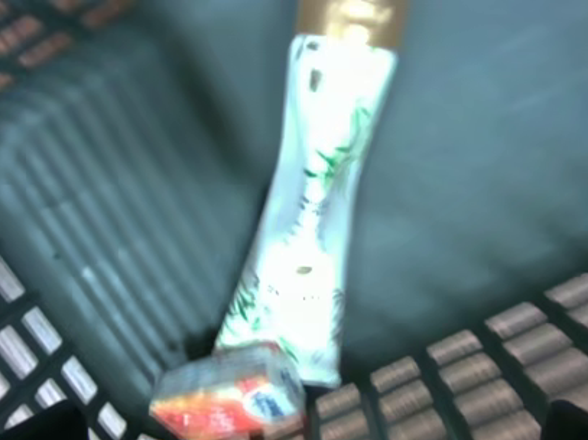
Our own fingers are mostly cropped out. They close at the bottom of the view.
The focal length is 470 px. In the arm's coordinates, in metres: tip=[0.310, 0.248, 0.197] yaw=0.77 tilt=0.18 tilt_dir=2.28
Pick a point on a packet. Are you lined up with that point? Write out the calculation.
Packet: at (227, 396)
Spot straight below the gripper: (301, 251)
Error right in the image ≈ -0.038 m
Error up in the image ≈ -0.080 m
Image right, in the arm's axes = (cos(yaw), sin(yaw)) = (cos(0.77), sin(0.77)) = (0.718, 0.696)
Image up, in the arm's axes = (-sin(yaw), cos(yaw)) = (-0.696, 0.718)
Move = error right × image right + error up × image up = -0.038 × (0.718, 0.696) + (-0.080) × (-0.696, 0.718) = (0.028, -0.084) m
Target = tip + move = (0.310, 0.248) + (0.028, -0.084) = (0.338, 0.164) m
Distance to move = √(0.028² + (-0.084)²) = 0.089 m
Lined up (within 0.02 m)? 0.089 ≥ 0.02, so no
